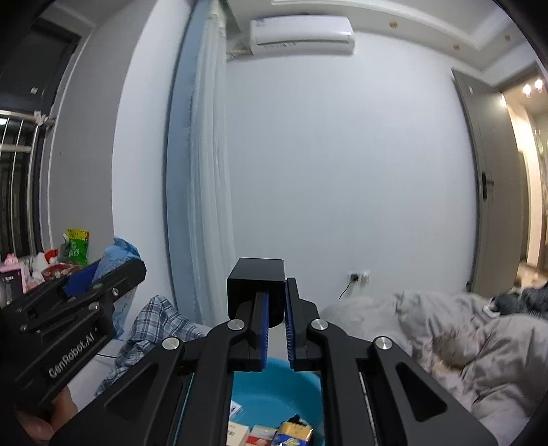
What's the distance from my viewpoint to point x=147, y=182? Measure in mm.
Close to 768 millimeters.
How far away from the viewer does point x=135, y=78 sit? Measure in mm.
Around 570 millimeters.
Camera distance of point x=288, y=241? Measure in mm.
1426 millimeters or so.
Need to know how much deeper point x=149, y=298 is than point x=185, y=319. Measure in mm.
The gap is 136 millimeters.
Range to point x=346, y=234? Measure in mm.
Looks like 1366 millimeters.
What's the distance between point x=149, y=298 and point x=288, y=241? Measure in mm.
It comes to 947 millimeters.
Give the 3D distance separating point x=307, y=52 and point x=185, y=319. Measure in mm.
About 1896 millimeters.
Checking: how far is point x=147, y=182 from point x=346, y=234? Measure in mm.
Roughly 1215 millimeters.
